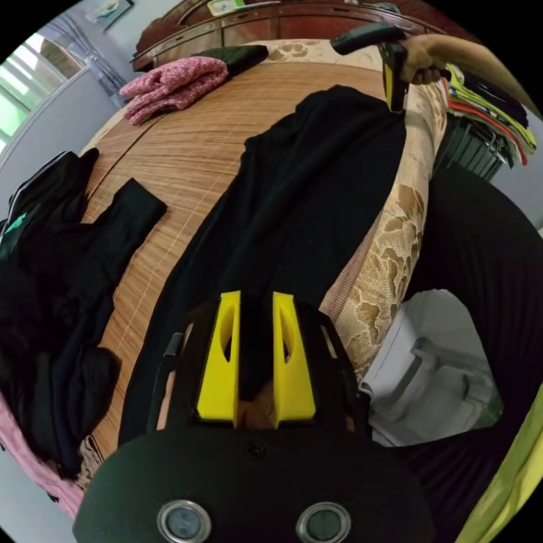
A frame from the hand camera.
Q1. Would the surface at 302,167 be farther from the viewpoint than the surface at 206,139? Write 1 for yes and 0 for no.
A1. 0

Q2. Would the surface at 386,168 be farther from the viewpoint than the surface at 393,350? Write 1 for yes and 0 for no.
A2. 0

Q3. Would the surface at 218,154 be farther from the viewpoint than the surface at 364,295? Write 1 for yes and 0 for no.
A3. 1

